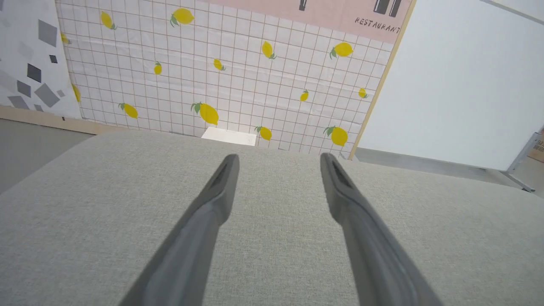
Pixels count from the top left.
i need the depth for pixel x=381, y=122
It's 109.8 centimeters away.

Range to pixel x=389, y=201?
Around 33.5 centimeters.

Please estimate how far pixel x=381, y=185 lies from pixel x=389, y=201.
Estimated: 4.6 centimeters.

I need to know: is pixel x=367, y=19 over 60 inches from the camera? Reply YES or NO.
NO

